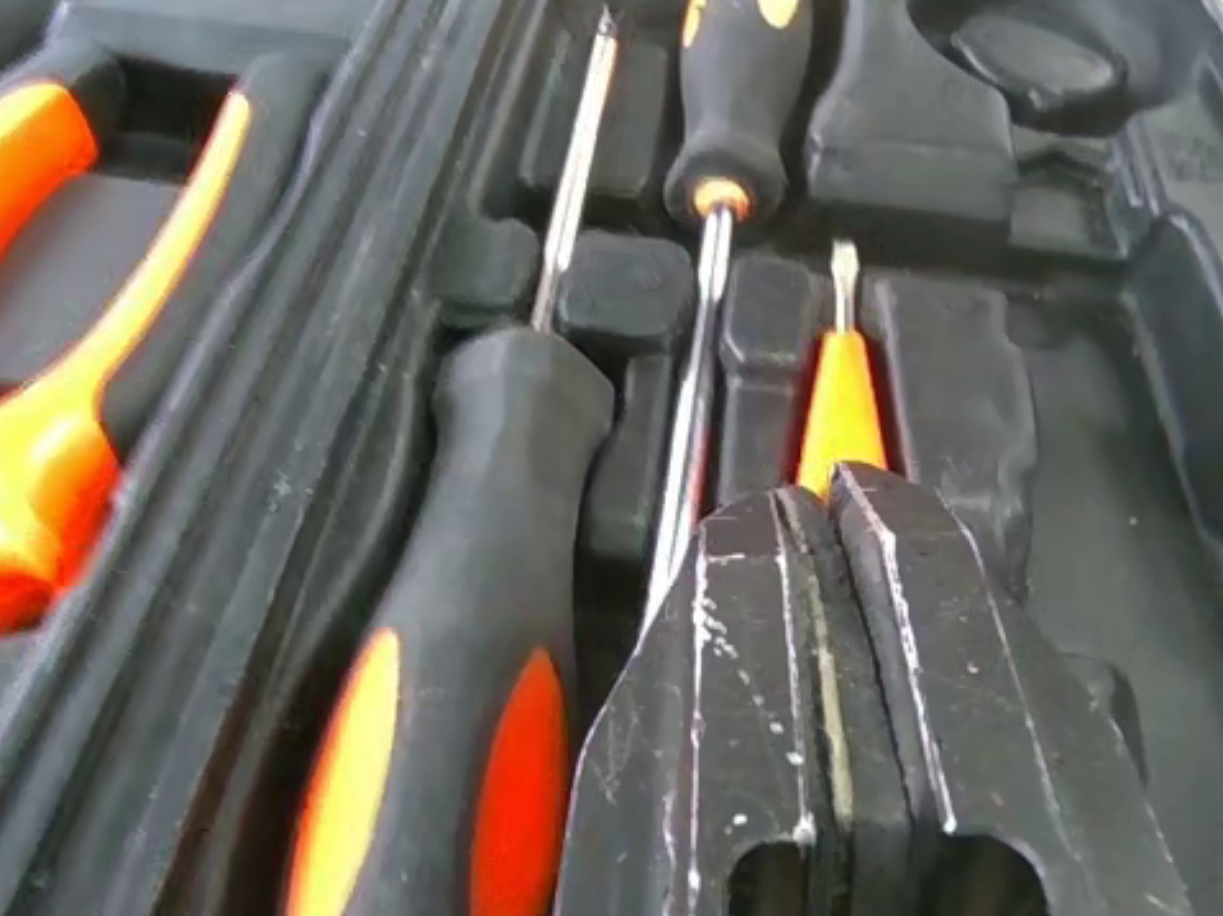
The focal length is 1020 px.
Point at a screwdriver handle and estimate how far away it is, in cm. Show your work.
Location: (745, 42)
Edges: (680, 67), (803, 79)
Apparent span = √((803 - 680)² + (79 - 67)²) = 124 px
Physical span ≈ 2.1 cm
Depth = focal length × physical span / apparent span = 1020 × 2.1 / 124 = 17.3 cm
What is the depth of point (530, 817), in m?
0.10
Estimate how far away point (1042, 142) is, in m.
0.17
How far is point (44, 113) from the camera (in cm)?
14.7
